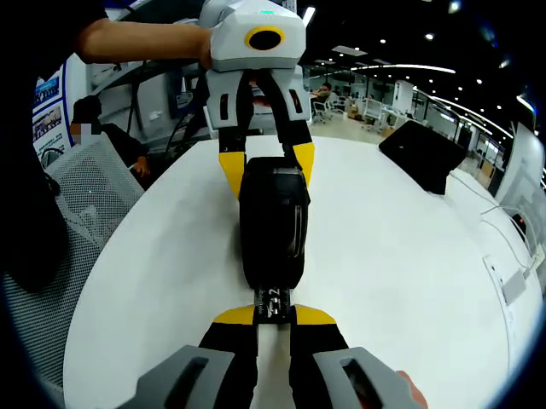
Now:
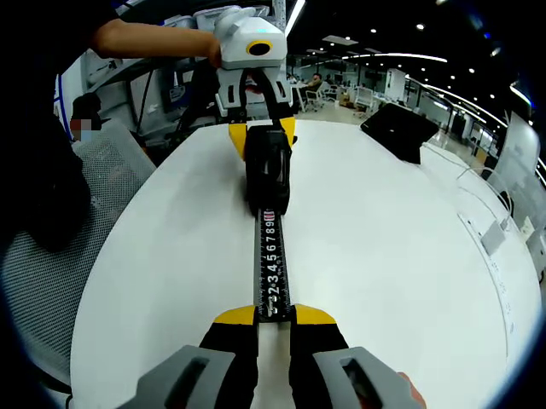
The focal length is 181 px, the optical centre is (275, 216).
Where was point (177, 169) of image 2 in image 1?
[166, 196]
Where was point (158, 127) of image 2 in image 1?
[162, 135]
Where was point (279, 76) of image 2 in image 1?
[293, 82]
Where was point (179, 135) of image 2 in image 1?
[183, 144]
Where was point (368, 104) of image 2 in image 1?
[377, 116]
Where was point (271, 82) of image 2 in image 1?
[283, 90]
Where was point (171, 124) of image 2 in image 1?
[177, 132]
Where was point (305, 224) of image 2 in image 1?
[323, 300]
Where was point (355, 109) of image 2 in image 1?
[363, 122]
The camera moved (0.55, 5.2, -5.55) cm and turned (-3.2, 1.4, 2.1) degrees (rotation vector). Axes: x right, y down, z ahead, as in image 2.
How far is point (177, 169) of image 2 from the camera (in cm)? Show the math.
Match in image 1: (166, 196)
Lens distortion: too large to triangulate
Depth ≈ 30.2 cm
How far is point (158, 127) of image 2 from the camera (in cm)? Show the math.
Match in image 1: (162, 135)
Lens distortion: too large to triangulate
Depth ≈ 93.8 cm
